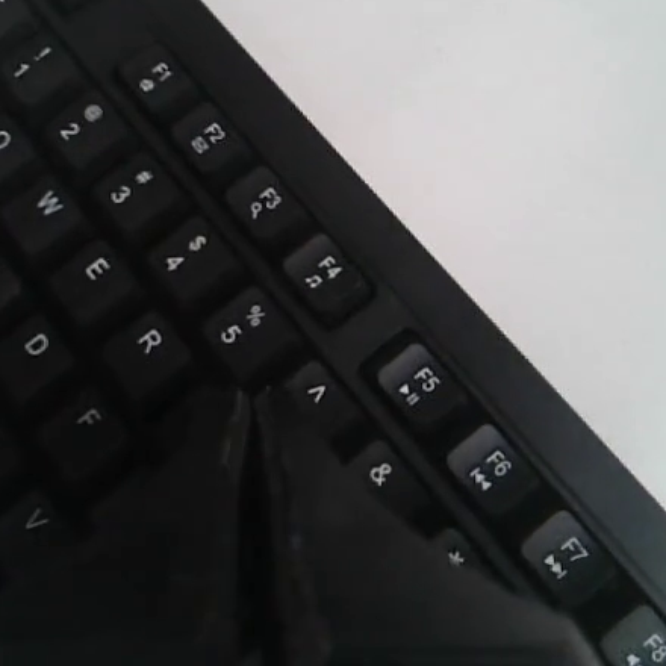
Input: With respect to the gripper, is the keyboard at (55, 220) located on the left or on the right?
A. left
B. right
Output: A.
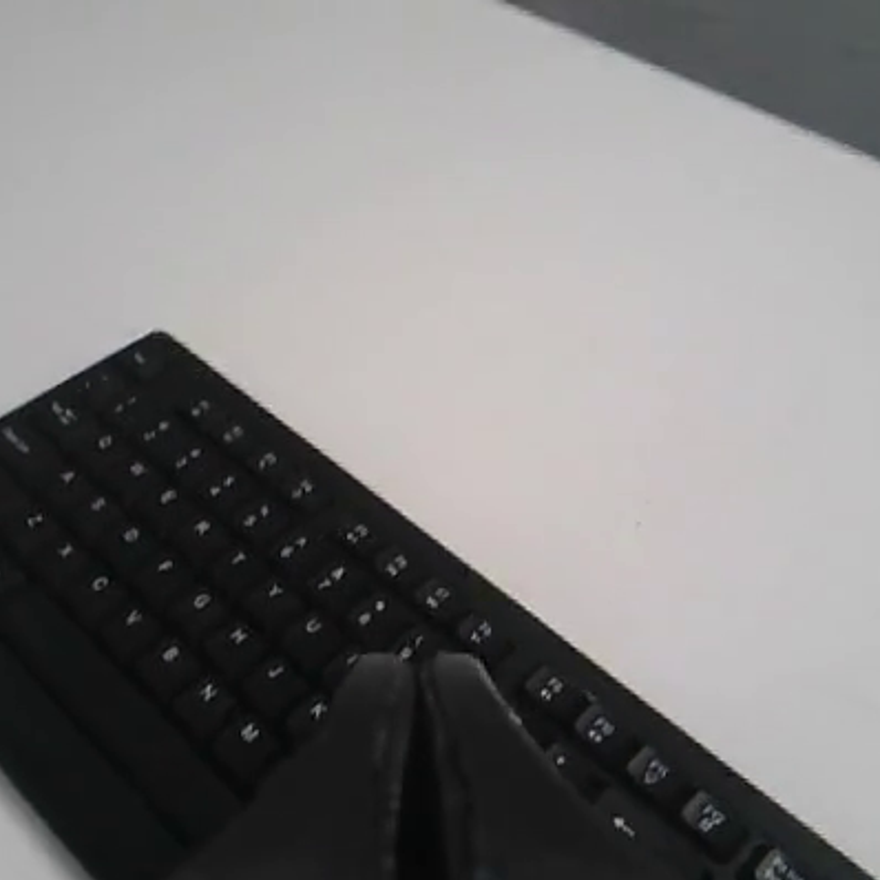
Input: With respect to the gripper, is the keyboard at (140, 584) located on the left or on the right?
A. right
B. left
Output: B.
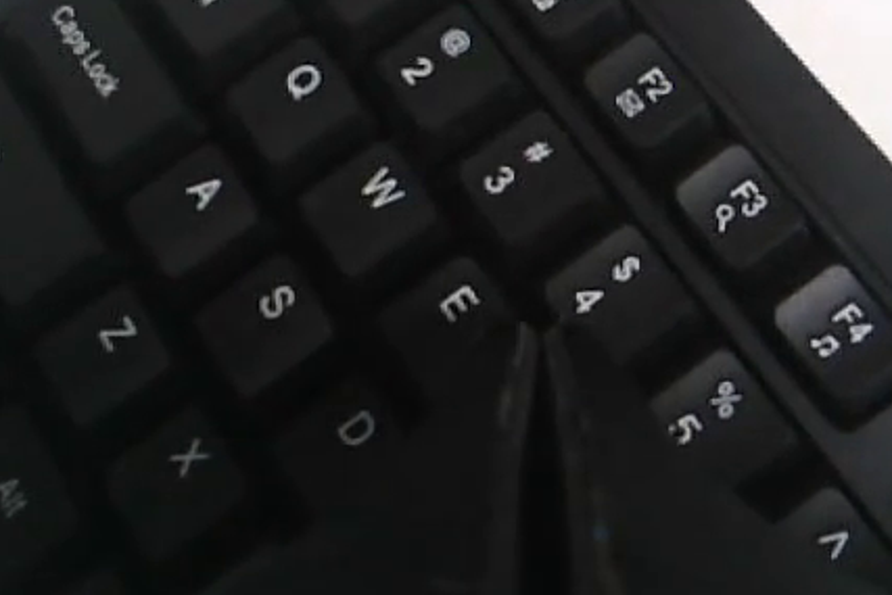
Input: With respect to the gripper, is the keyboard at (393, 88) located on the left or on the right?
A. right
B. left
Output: B.
